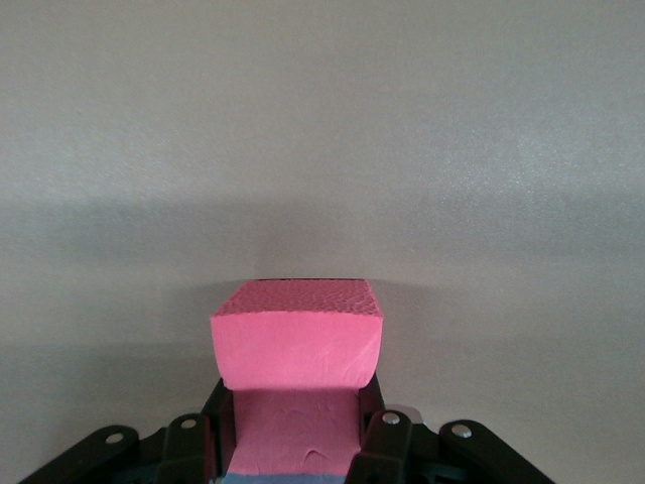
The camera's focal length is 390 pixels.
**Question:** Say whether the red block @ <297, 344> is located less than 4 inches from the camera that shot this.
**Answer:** No

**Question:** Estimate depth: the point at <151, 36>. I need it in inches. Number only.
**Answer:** 7.3

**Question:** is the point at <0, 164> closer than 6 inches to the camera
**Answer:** No

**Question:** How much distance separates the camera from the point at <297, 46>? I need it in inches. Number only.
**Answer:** 7.2

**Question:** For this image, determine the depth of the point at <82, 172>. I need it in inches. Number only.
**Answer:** 7.6

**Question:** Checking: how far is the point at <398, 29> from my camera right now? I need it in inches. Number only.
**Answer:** 7.1

